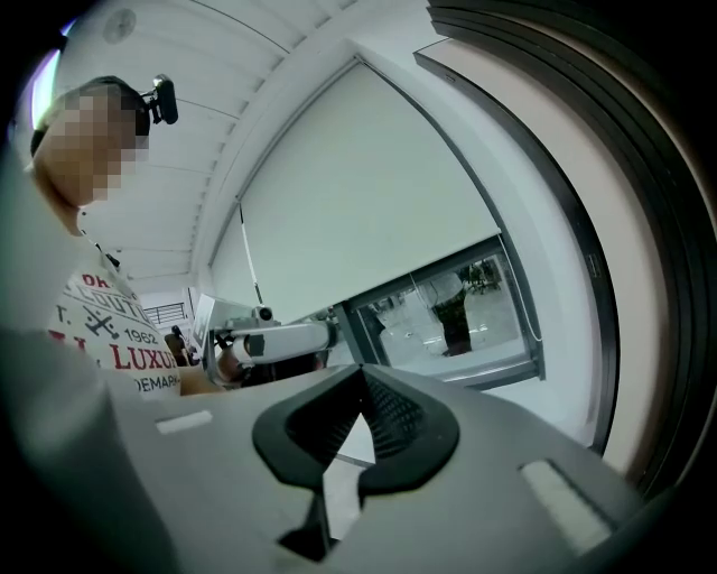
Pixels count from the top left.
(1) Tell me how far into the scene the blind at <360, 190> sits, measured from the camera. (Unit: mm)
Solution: The blind at <360, 190> appears at a camera distance of 798 mm.
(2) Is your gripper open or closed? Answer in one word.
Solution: Closed
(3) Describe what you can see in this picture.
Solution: A fisheye view from a gripper shows a person in a white printed shirt with a device on their head, beside a window with a pale blind partly lowered, in a room with a white ceiling.
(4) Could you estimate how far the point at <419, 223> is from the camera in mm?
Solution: The camera is separated from the point at <419, 223> by 687 mm.
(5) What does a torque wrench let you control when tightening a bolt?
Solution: How much turning force is applied
